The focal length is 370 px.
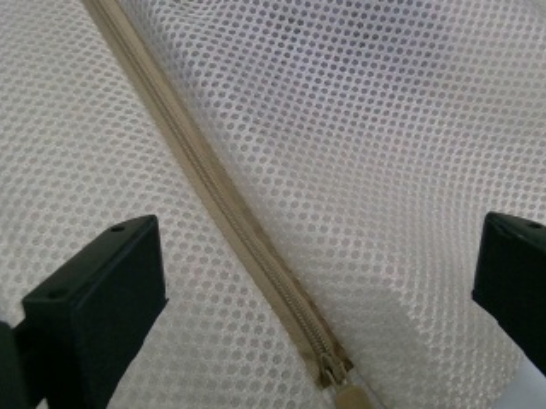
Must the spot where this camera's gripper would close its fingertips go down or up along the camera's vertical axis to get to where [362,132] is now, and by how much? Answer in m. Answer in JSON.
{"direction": "up", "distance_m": 0.044}

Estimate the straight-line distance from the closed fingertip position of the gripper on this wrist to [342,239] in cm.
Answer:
4.7

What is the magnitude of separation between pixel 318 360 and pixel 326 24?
16.8 centimetres

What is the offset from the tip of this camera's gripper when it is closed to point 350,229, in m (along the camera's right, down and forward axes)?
(0.020, 0.004, 0.048)

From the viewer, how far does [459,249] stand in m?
0.168

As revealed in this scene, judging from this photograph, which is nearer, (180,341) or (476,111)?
(180,341)

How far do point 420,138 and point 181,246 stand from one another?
13.4cm

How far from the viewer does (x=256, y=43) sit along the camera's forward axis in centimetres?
19.1

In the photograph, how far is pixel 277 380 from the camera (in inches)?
5.46

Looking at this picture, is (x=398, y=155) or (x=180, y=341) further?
(x=398, y=155)

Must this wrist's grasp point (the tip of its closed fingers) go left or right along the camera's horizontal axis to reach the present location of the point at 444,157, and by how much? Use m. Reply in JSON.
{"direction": "right", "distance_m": 0.078}

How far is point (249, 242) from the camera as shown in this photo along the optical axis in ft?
0.526

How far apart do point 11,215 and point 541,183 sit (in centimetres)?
24.9

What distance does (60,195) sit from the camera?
0.161m

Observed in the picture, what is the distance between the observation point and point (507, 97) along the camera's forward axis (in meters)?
0.197

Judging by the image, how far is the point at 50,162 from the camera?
0.550 feet

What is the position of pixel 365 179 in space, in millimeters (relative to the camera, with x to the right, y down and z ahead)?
(46, -12, 182)

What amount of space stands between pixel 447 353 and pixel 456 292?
1.02 inches

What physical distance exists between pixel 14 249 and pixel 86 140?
56mm

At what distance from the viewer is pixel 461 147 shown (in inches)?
7.69

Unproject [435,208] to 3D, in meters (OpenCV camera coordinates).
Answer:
(0.081, 0.002, 0.181)

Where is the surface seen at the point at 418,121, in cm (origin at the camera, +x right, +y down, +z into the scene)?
(7.9, -4.5, 19.7)

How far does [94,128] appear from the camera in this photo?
0.579 feet

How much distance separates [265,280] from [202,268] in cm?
2.6
